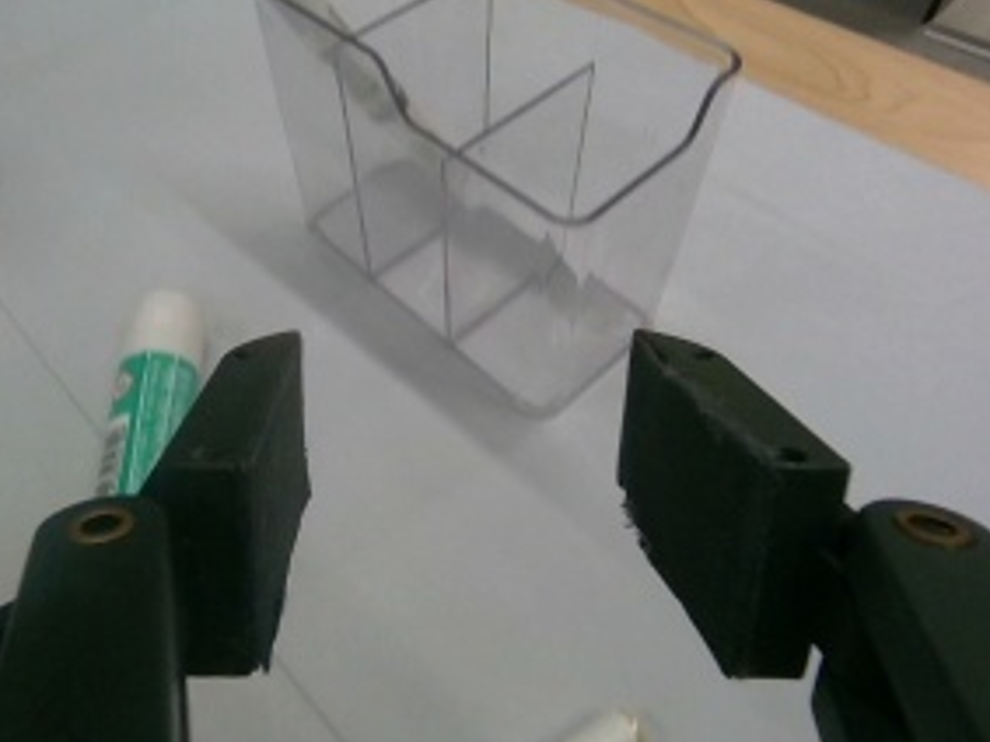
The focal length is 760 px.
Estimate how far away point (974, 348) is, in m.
0.245
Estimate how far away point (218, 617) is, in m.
0.075
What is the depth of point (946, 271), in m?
0.264
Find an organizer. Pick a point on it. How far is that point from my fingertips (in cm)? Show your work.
Where the fingertips would meet: at (457, 393), depth: about 11.2 cm
Organizer: at (550, 75), depth: about 22.6 cm
Forward = object depth - fingertip depth = 22.6 - 11.2 = 11.4 cm
Right of the fingertips: about 3.7 cm
Down from the fingertips: about -8.8 cm
Straight-line distance = sqrt(forward^2 + right^2 + down^2) = sqrt(11.4^2 + 3.7^2 + (-8.8)^2) = 14.9 cm
